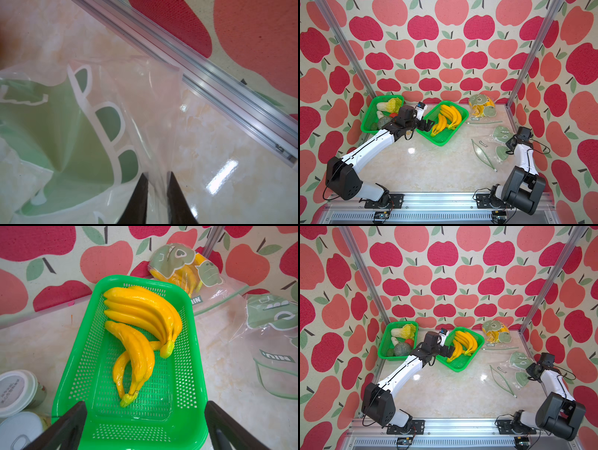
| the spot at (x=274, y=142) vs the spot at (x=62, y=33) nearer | The spot at (x=274, y=142). |
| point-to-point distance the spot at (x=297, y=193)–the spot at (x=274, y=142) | 5.7 cm. |
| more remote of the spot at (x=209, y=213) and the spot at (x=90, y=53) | The spot at (x=90, y=53). |
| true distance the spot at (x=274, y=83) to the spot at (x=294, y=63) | 4.2 cm. |
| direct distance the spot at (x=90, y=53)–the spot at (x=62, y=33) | 7.0 cm. |
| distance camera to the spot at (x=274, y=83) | 16.6 cm. |
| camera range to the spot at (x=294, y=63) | 12.9 cm. |
